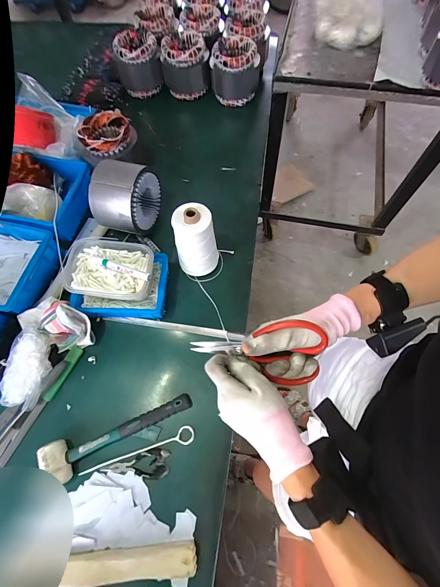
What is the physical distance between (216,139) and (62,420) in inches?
31.60

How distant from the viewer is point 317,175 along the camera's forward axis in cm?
168.8

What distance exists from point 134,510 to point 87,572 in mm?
98

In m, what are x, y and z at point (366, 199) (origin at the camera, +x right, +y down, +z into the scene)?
(0.867, -0.559, 1.637)

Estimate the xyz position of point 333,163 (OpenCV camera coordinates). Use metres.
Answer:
(0.704, -0.807, 1.713)

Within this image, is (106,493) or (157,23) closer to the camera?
(106,493)

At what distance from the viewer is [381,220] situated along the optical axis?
126.5cm

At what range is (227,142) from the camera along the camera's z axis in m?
0.799

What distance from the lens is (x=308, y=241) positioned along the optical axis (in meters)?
1.511

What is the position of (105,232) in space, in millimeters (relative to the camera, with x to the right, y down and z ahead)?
(-297, -159, 719)

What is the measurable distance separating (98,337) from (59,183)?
43.0 centimetres

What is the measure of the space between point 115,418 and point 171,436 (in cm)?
13.1

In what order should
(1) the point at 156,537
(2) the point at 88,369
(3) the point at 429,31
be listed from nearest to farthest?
(1) the point at 156,537 → (2) the point at 88,369 → (3) the point at 429,31

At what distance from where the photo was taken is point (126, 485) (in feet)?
1.672

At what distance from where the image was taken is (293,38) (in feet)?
2.871

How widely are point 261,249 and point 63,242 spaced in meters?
1.015

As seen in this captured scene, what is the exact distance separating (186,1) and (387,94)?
2.253ft

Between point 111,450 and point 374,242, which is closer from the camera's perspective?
point 111,450

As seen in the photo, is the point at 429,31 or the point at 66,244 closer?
the point at 66,244

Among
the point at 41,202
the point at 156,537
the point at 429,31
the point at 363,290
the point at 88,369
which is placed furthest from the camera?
the point at 429,31

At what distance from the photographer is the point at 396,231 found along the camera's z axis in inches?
57.88

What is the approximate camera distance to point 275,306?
4.519ft

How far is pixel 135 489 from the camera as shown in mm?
508
